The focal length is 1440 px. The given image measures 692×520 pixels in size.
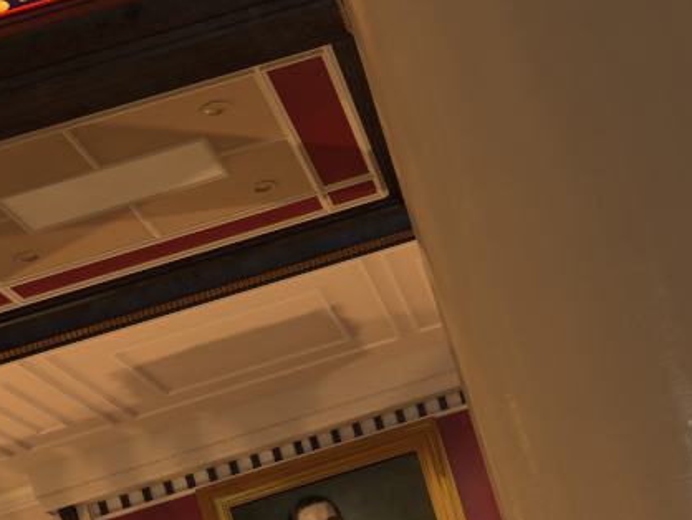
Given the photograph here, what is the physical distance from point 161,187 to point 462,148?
888 cm

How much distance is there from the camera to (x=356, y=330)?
548 inches

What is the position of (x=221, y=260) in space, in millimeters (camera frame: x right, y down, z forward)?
(-883, 36, 11074)

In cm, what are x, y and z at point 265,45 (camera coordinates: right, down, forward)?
(-39, -103, 804)

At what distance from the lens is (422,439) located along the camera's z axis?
1501 cm

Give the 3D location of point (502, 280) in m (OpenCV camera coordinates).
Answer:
(0.12, 0.01, 1.13)

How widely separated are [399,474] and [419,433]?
469mm

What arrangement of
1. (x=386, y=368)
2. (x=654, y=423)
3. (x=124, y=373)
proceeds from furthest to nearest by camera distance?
(x=386, y=368), (x=124, y=373), (x=654, y=423)

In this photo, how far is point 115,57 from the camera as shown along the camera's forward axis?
790 cm

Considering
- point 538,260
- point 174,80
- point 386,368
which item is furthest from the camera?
point 386,368

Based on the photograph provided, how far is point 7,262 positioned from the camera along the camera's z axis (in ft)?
34.2

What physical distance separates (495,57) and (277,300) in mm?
11523

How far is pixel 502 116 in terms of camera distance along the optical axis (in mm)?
1143

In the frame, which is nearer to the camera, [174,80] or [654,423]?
[654,423]

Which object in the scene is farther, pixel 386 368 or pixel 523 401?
pixel 386 368

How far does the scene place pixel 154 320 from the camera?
12342 millimetres

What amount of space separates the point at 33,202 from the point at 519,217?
29.0 feet

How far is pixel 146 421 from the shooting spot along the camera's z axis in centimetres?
1480

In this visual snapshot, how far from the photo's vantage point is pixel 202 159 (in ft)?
31.9

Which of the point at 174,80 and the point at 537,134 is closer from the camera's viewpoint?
the point at 537,134

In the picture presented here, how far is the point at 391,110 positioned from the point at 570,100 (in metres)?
0.19

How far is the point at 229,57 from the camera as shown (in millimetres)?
8063

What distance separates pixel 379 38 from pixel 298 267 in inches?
386
